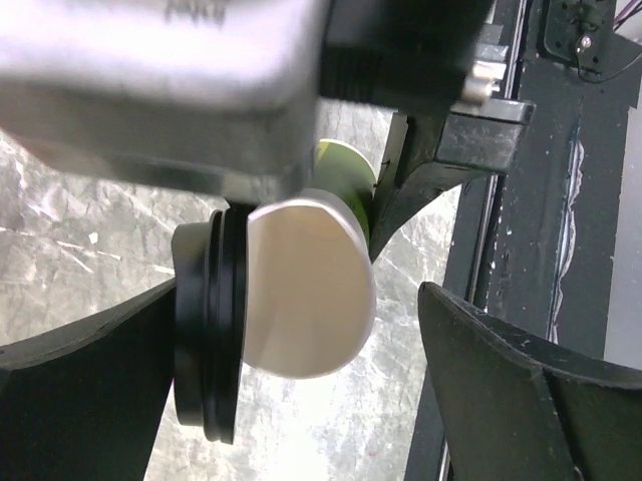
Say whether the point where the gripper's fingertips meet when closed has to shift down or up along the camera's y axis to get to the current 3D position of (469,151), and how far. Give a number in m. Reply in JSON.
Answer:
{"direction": "up", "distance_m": 0.040}

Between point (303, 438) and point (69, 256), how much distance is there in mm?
203

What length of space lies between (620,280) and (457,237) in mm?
158

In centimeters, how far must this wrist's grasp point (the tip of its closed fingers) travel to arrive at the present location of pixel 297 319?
2.3

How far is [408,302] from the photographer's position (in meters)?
0.304

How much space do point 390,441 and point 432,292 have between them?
206 millimetres

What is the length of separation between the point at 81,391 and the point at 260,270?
0.080 m

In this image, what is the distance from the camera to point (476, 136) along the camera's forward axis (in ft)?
0.305

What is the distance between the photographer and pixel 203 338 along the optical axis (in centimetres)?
12.2

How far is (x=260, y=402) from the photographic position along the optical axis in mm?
274

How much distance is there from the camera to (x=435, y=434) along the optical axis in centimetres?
30.1

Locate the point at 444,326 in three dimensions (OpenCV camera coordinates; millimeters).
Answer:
(38, 25, 120)

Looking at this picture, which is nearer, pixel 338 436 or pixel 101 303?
pixel 101 303

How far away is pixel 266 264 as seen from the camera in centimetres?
15.2

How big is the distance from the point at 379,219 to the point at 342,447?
0.197 meters

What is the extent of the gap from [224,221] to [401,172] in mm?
63

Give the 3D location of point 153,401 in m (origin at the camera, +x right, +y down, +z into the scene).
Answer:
(-0.050, 0.047, 0.117)

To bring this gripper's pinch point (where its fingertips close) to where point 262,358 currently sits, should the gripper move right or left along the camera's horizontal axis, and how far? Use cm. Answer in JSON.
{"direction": "left", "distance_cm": 2.1}

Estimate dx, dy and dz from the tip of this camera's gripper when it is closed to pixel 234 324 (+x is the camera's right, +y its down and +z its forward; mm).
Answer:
(-21, 8, -26)

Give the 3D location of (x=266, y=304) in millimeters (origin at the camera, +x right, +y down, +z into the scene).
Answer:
(-22, 25, 164)

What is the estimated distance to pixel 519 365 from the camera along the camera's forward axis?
0.248 feet

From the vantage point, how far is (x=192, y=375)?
0.123 m

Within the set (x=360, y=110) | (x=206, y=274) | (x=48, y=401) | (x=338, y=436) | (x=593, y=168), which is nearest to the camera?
(x=48, y=401)

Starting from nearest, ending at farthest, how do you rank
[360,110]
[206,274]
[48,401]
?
[48,401], [206,274], [360,110]

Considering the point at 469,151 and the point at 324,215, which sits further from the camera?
the point at 324,215

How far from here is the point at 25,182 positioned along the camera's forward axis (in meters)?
0.257

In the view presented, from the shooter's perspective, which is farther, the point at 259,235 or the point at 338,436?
the point at 338,436
